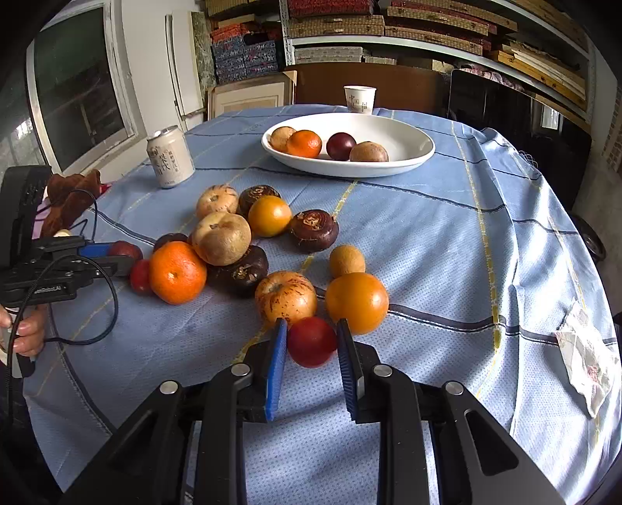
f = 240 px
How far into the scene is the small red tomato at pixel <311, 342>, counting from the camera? Maybe 0.117 metres.
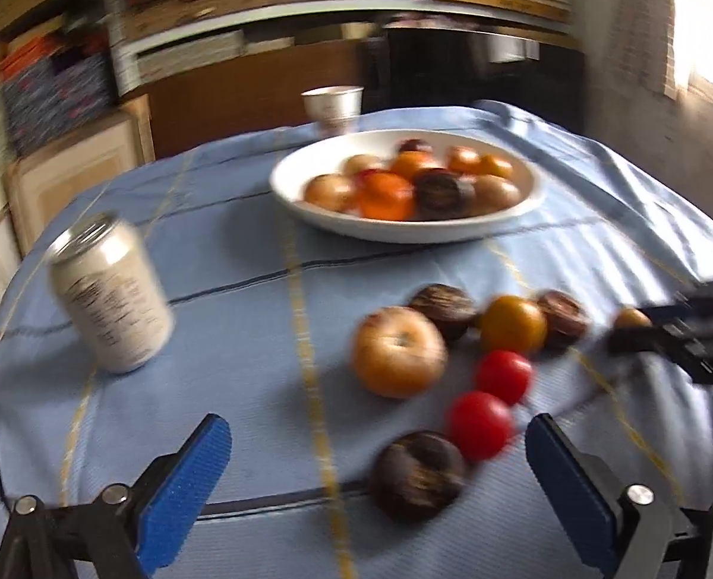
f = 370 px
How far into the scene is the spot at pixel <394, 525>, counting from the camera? Maybe 0.128 metres.
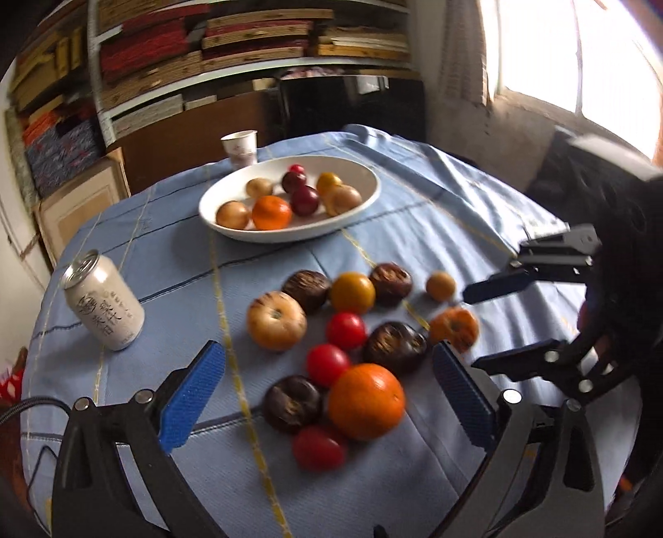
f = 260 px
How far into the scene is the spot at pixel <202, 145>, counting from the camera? Maybe 1.062 metres.
